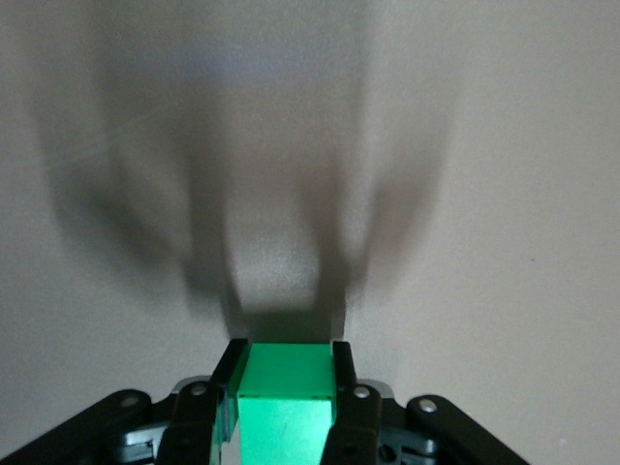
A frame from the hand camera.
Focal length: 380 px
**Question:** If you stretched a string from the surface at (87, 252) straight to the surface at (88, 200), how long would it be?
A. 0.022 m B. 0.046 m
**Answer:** A

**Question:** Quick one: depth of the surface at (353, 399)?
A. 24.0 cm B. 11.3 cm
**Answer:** B

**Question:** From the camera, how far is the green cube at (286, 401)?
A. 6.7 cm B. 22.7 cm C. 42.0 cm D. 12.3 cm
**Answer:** D

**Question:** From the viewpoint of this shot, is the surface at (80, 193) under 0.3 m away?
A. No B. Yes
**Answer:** B

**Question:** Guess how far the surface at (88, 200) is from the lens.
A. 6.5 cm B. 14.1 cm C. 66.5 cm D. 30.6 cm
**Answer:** B

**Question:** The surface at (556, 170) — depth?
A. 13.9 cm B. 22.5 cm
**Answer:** A

